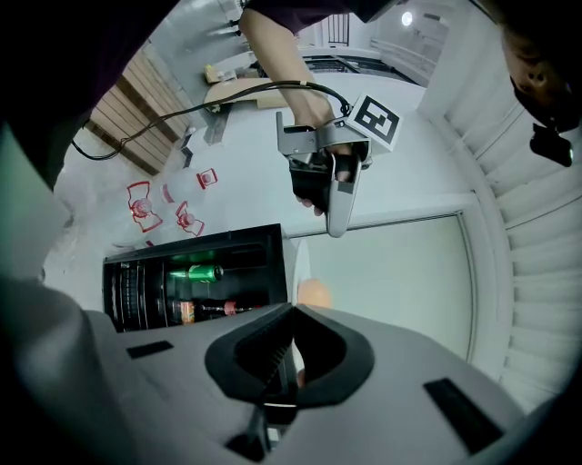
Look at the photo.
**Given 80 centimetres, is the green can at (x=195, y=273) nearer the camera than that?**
Yes

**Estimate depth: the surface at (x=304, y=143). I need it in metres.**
0.152 metres

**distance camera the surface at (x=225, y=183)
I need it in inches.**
37.1 inches

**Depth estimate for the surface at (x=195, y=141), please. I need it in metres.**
1.053 metres

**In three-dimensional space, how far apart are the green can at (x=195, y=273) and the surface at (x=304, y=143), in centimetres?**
50.3 centimetres

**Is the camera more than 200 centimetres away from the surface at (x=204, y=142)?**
No

